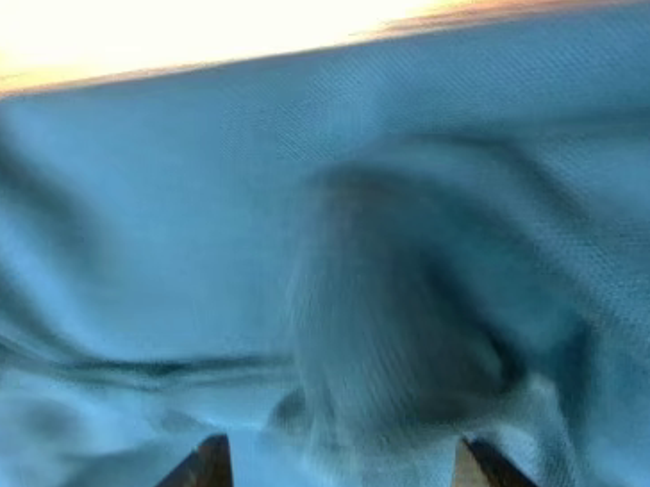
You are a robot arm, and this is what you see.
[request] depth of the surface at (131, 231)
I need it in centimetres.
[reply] approx. 19.7 centimetres
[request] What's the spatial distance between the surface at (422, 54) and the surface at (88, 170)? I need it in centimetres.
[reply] approx. 11.9 centimetres
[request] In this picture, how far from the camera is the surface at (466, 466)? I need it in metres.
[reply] approx. 0.085 metres
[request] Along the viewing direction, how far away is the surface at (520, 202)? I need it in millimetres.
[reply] approx. 133 millimetres
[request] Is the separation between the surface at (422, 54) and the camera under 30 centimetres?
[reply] yes
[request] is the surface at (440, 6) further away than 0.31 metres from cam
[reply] no
